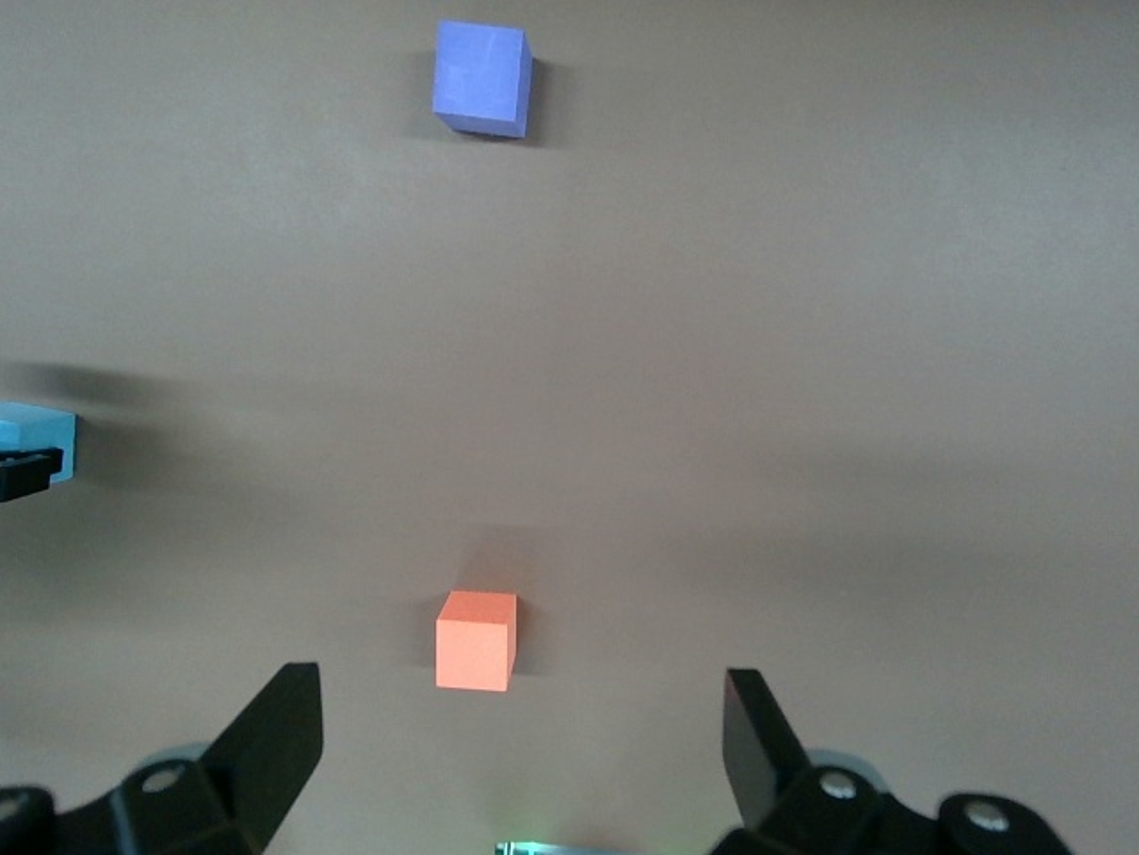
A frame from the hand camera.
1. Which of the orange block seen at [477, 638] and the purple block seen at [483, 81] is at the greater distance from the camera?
The orange block.
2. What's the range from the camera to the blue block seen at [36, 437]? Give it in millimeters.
563 millimeters.
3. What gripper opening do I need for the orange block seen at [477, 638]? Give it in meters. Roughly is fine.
0.07 meters.
